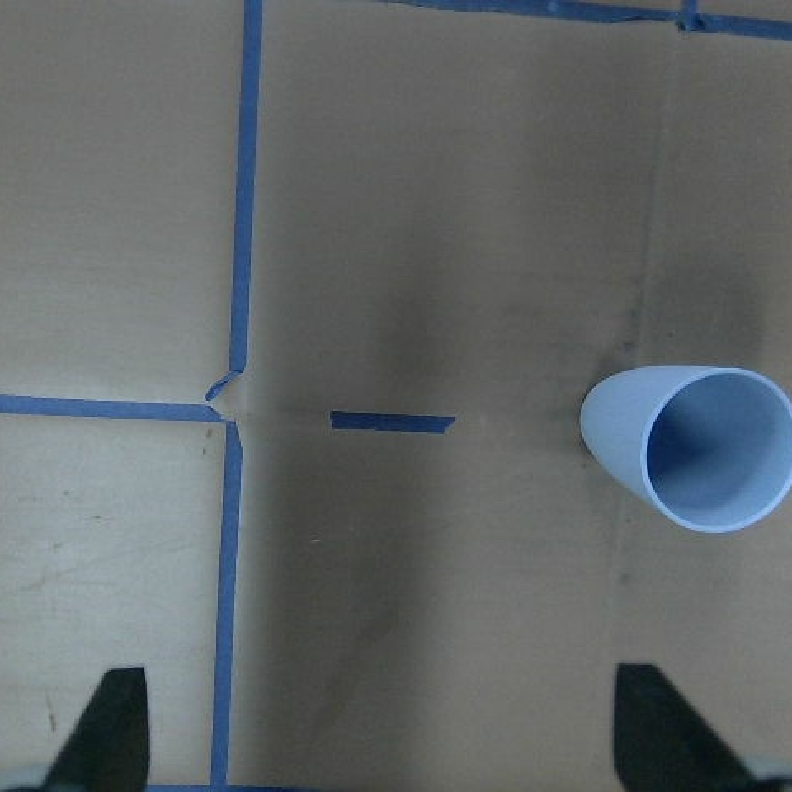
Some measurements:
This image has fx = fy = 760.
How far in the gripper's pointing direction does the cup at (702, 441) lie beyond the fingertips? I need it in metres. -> About 0.270 metres, forward only.
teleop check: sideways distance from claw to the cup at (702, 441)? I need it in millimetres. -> About 199 millimetres right, I think.
